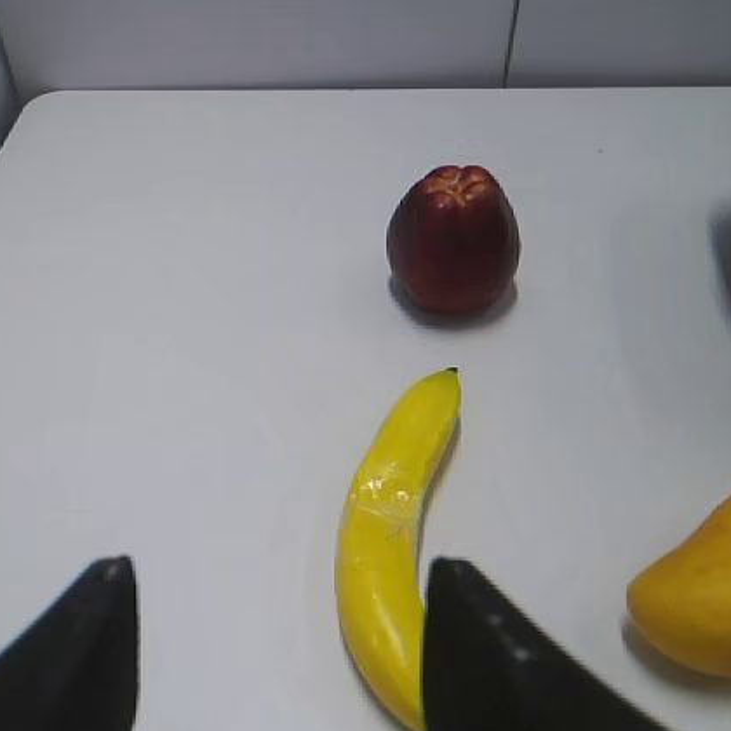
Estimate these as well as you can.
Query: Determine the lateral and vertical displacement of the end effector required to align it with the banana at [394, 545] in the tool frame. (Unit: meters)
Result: right 0.054 m and down 0.122 m
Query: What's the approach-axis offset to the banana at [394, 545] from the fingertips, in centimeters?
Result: 22.9 cm
